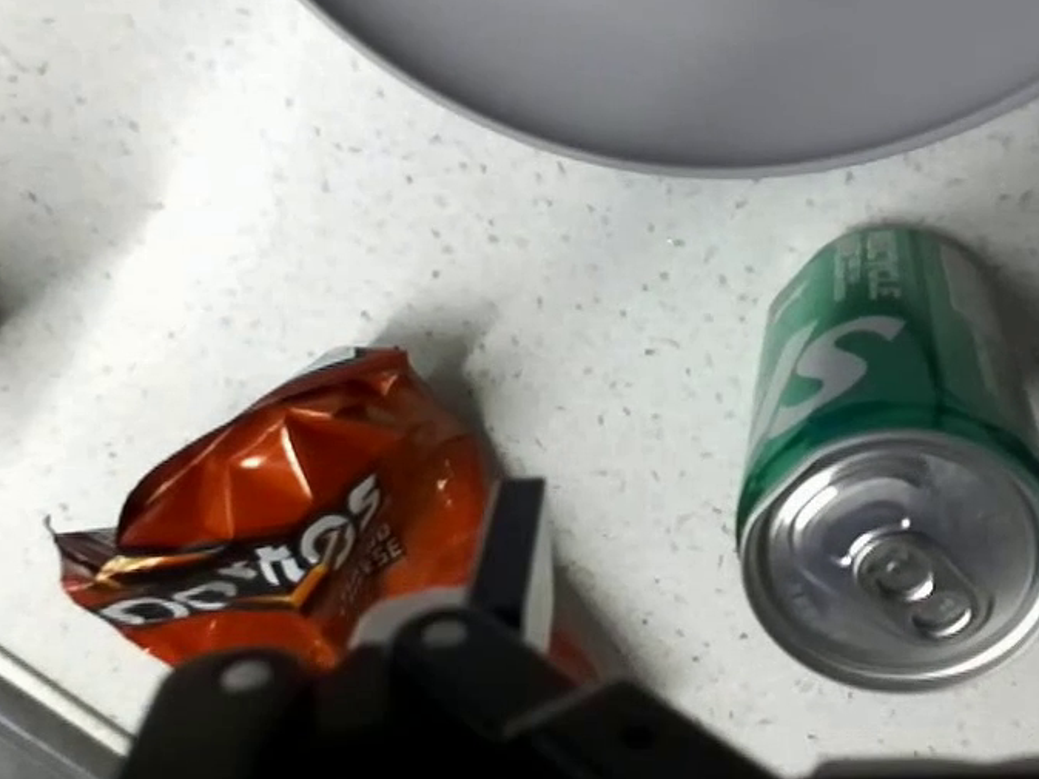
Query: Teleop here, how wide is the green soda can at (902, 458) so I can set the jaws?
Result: Around 5.3 cm, I'd say.
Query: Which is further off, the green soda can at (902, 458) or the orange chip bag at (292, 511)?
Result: That's the orange chip bag.
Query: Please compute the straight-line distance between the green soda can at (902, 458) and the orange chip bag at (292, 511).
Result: Straight line: 15.8 cm.
